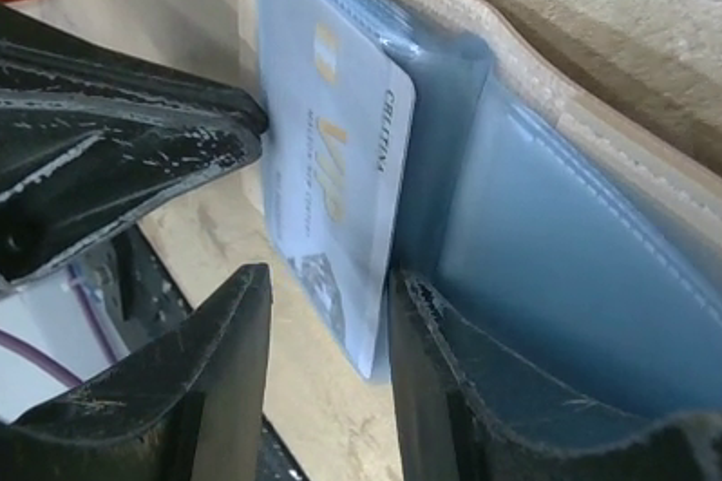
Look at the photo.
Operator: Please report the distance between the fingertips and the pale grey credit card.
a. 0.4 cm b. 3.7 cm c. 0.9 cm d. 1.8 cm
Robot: b. 3.7 cm
